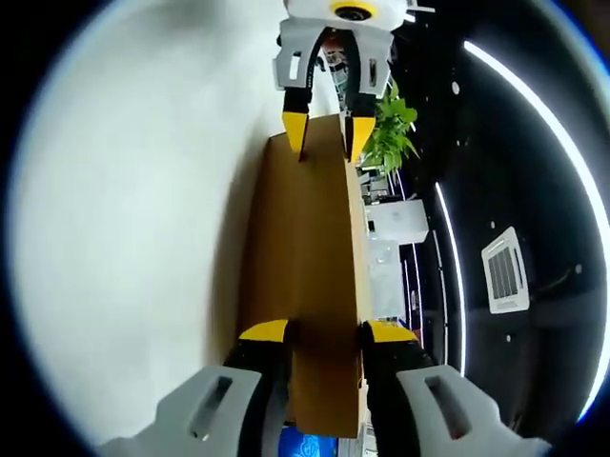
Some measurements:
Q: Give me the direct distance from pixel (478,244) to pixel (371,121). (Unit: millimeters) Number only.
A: 3529
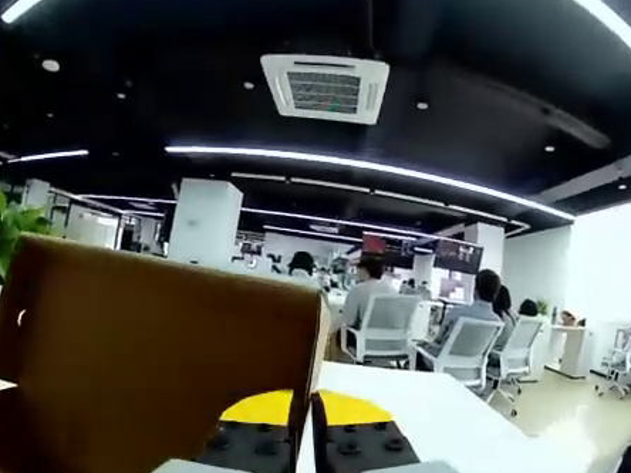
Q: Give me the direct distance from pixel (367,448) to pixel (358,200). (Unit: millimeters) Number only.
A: 5323
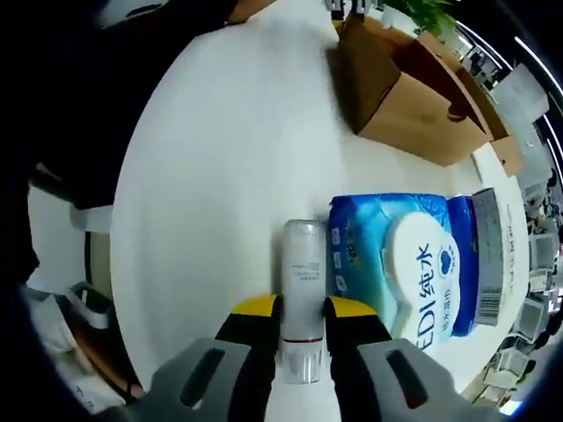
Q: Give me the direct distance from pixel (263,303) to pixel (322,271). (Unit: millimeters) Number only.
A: 42
